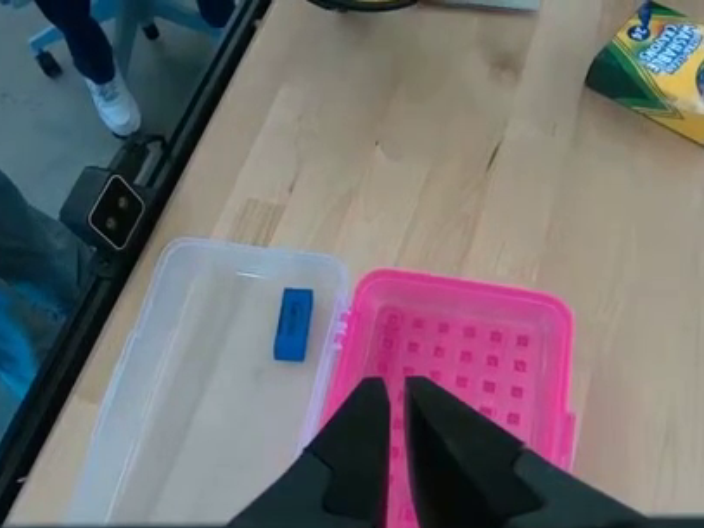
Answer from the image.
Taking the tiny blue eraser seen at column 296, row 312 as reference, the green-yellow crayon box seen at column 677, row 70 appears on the right side in the photo.
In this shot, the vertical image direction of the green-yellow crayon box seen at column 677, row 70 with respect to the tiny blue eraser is up.
